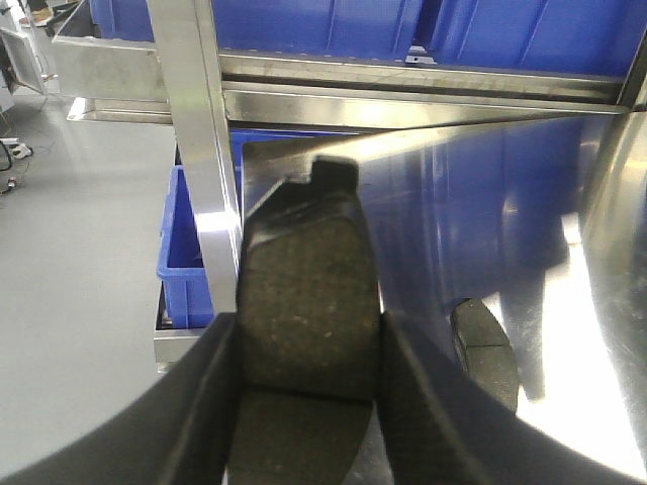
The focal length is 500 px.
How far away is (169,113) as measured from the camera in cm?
65.4

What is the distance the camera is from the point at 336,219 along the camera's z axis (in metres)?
0.10

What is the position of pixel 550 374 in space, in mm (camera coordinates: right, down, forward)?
(176, 113, 369)

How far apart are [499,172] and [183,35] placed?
0.39 m

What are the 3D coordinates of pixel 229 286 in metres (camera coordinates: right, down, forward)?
(-0.127, 0.103, 0.777)

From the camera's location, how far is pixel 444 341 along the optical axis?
39.4 centimetres

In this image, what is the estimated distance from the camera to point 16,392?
126.0 centimetres

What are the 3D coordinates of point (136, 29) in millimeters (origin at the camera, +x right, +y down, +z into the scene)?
(-225, -246, 645)

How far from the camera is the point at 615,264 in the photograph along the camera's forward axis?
456 millimetres

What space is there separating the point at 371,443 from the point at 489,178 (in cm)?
34.8

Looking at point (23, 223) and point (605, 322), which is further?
point (23, 223)

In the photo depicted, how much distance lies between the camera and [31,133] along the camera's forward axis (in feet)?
7.30

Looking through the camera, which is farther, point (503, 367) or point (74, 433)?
point (74, 433)

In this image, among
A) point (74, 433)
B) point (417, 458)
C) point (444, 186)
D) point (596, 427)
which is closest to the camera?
point (417, 458)

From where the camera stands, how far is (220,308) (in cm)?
80.4

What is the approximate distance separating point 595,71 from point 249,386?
0.83 meters

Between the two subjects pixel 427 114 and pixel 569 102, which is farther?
pixel 569 102

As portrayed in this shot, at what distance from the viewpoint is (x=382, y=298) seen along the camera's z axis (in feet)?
1.42

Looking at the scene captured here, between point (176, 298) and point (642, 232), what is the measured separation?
2.267 ft

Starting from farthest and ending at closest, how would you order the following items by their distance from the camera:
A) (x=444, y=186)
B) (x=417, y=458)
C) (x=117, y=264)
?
(x=117, y=264) → (x=444, y=186) → (x=417, y=458)

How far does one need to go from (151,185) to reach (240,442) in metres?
1.91

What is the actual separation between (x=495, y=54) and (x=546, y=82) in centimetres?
8.2

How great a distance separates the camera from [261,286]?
0.10 m
